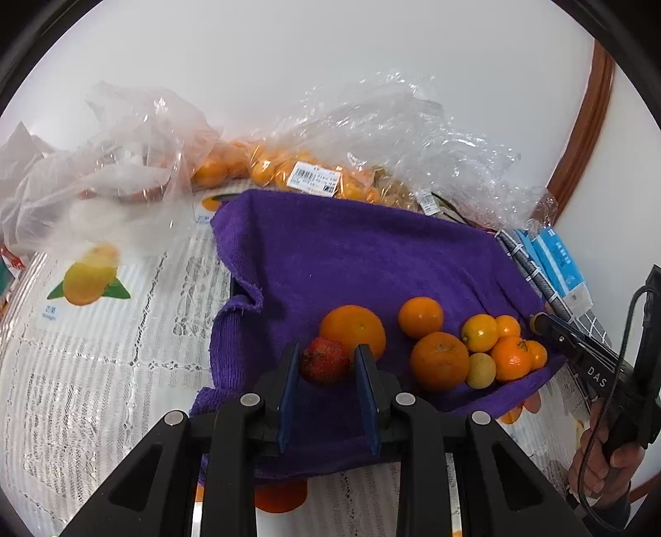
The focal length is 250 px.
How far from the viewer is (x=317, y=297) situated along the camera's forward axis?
188 millimetres

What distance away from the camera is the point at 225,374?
0.098 metres

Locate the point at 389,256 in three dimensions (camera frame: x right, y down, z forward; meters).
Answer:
(0.064, -0.030, 0.249)

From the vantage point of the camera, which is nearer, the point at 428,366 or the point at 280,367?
the point at 280,367

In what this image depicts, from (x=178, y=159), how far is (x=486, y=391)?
282 mm

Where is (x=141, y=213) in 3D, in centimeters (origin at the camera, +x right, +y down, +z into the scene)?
(-18.8, -7.5, 20.1)

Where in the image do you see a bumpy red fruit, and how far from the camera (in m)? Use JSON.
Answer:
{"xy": [324, 362], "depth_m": 0.113}

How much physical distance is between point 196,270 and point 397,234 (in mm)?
204

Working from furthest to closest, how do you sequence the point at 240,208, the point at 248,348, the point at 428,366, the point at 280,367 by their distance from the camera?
1. the point at 240,208
2. the point at 428,366
3. the point at 248,348
4. the point at 280,367

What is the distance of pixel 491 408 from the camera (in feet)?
0.396

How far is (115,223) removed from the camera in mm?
183

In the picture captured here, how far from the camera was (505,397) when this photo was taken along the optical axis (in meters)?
0.126

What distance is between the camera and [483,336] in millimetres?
173

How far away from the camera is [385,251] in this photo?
253mm

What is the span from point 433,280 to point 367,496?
20.5 cm

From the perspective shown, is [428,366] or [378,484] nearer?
[378,484]

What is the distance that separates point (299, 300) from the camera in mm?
181

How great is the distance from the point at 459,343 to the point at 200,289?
0.606ft
